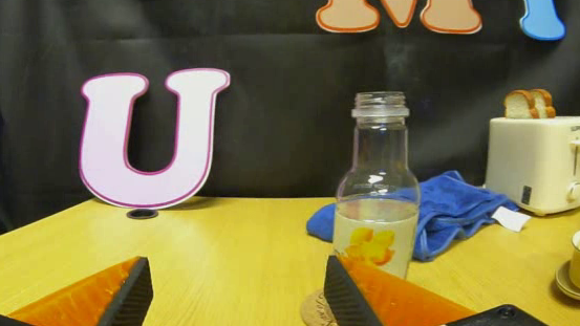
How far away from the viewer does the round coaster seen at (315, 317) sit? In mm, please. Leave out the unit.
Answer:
257
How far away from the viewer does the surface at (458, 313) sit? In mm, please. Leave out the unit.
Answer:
97
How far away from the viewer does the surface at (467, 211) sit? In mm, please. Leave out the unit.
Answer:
429
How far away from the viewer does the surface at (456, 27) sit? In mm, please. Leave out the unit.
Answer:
594
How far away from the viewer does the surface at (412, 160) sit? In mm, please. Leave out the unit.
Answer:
690
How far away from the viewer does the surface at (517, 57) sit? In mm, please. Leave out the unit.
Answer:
624
